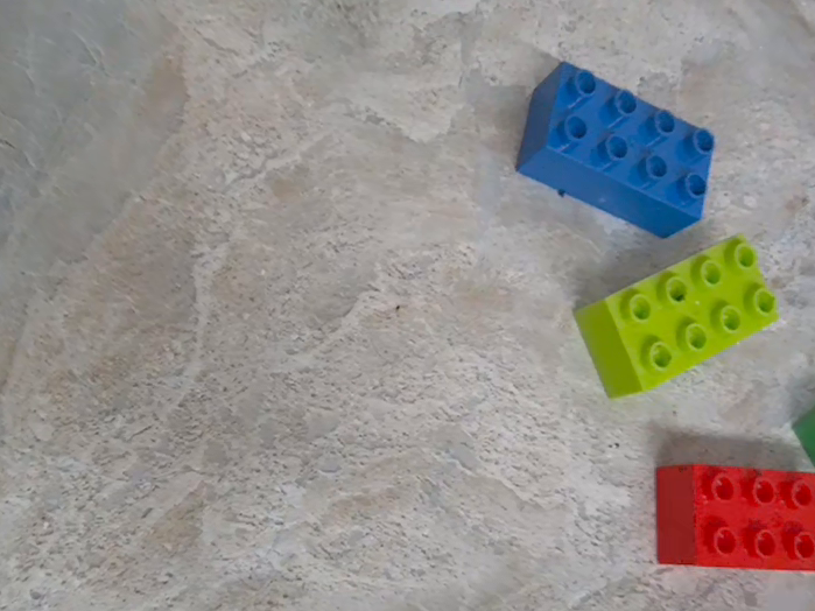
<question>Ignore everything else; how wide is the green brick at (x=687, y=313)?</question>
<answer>Around 30 mm.</answer>
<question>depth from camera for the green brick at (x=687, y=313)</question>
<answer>Around 260 mm.</answer>
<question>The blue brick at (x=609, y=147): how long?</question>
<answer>Around 66 mm.</answer>
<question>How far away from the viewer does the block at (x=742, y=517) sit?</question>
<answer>Around 255 mm.</answer>
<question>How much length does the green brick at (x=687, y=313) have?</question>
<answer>Around 67 mm.</answer>
